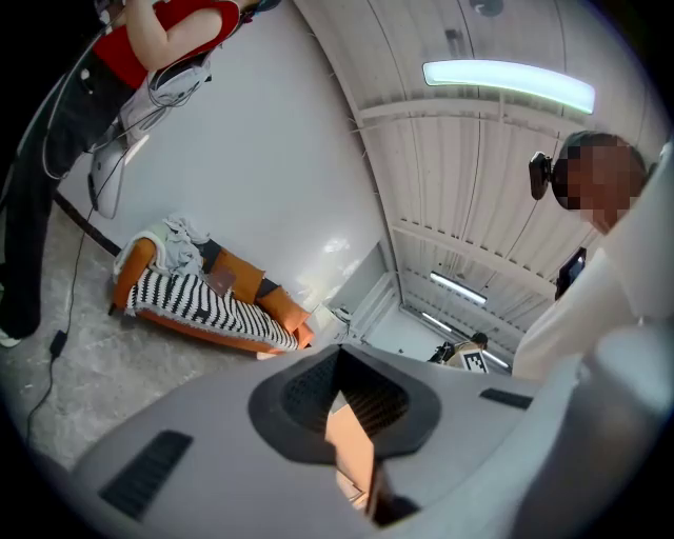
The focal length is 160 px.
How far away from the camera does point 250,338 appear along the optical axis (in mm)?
1040

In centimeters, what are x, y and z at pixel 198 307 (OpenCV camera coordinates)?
(-75.8, 21.0, 70.2)

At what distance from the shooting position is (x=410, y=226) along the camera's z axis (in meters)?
2.521

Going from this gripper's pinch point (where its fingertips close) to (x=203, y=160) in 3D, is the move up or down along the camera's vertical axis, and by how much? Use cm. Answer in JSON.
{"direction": "up", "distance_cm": 86.4}

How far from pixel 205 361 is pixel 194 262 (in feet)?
2.226

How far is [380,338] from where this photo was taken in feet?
18.713

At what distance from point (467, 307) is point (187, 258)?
5.087m

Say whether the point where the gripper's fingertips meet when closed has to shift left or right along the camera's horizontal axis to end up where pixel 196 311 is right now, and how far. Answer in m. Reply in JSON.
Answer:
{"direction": "left", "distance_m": 0.772}

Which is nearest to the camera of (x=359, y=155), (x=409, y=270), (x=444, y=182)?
(x=444, y=182)

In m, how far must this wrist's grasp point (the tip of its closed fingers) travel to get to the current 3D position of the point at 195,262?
1.149

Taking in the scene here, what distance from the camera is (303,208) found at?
63.53 inches

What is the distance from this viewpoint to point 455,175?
135.1 cm

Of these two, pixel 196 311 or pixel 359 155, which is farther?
pixel 359 155

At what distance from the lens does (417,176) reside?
5.613ft

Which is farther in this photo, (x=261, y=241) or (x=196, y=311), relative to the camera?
(x=261, y=241)

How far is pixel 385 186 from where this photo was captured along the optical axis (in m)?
2.103

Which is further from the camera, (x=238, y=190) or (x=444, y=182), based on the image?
(x=444, y=182)

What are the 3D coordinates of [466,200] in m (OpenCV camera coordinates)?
(1.548, -0.830, 1.494)

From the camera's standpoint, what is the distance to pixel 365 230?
8.270 feet

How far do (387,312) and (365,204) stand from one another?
14.162 feet

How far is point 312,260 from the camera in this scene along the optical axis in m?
2.009

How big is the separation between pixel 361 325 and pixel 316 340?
2.438m

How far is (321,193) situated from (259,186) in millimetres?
694

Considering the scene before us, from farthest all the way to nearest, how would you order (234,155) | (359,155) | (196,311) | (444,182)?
(359,155) > (444,182) > (234,155) > (196,311)

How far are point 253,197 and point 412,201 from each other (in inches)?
82.83

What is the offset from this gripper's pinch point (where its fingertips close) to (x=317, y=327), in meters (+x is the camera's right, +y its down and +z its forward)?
(-0.285, 0.815, 2.174)

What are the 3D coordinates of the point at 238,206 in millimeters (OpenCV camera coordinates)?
(-826, -536, 1172)
